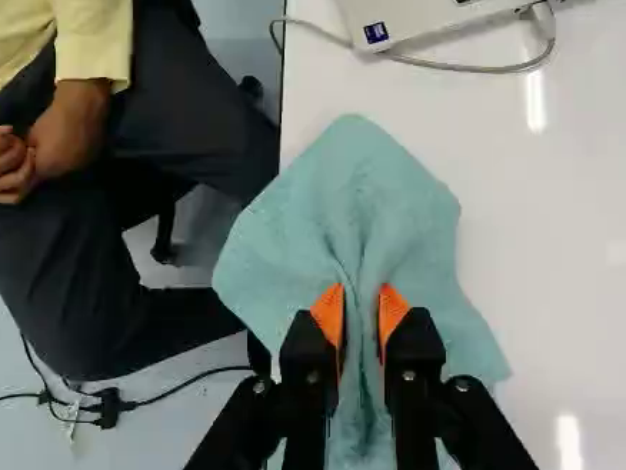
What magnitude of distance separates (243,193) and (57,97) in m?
0.264

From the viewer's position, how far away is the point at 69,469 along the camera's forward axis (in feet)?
3.508

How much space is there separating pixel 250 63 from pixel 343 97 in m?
1.104

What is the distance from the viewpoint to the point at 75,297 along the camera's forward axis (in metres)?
0.521

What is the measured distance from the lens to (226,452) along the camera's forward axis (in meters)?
0.103

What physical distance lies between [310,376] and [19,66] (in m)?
0.639

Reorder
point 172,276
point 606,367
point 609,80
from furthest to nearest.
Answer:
point 172,276 > point 609,80 > point 606,367

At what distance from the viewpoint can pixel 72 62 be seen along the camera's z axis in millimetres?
489

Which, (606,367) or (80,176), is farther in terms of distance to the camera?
(80,176)

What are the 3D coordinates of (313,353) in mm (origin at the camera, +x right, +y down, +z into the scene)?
(1, 44, 127)

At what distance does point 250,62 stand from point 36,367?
3.983 feet

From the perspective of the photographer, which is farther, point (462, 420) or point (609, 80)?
point (609, 80)

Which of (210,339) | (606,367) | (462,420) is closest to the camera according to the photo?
(462,420)

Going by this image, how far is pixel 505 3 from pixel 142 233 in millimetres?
1167

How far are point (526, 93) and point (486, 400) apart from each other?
0.863ft

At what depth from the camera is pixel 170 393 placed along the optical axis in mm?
1058

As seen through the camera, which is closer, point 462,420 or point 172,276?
point 462,420

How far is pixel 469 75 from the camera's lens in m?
0.277

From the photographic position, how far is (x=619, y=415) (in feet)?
0.667

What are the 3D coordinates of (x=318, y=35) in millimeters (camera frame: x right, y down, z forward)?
(6, -180, 310)

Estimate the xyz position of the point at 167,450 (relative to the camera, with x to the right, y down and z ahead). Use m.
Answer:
(-0.412, 0.623, 1.026)

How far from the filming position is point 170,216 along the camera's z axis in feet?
3.510

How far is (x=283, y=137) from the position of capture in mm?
294
